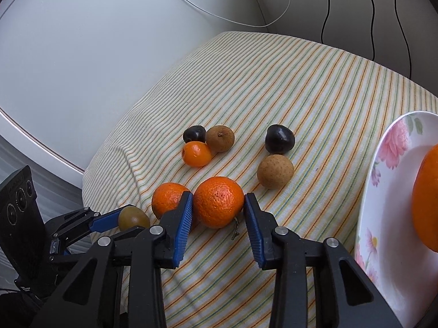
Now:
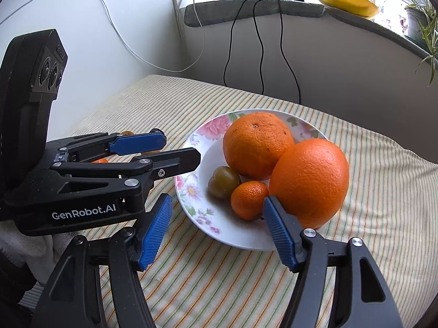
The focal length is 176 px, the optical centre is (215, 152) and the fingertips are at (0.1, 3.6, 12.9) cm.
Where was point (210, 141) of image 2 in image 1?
[390, 172]
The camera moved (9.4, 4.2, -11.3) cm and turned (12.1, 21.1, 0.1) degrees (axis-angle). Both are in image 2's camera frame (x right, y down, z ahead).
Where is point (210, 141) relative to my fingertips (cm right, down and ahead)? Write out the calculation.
In image 1: (390, 172)
Lens distortion: too large to triangulate
Depth ≈ 21.6 cm
Right of the camera = (x − centre x) × depth ÷ focal length = (210 − 215) × 21.6 ÷ 176 = -0.6 cm
Down from the camera = (y − centre y) × depth ÷ focal length = (141 − 152) × 21.6 ÷ 176 = -1.4 cm
From the fingertips = (right, down, depth) − fingertips = (-0.6, -1.4, 21.6) − (0.1, 3.6, 12.9) = (-0.7, -5.0, 8.7) cm
Between the fingers? no
